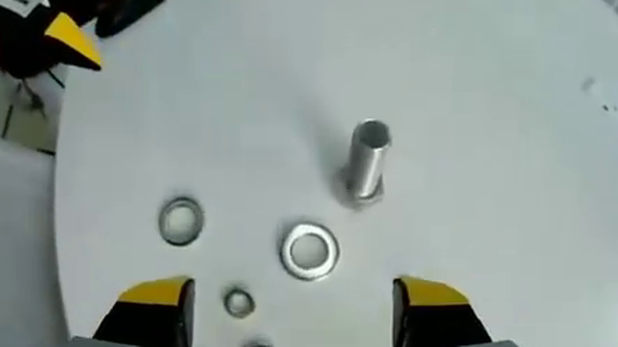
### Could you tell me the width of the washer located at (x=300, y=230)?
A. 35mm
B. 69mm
A

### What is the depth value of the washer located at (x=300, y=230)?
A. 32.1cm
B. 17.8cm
B

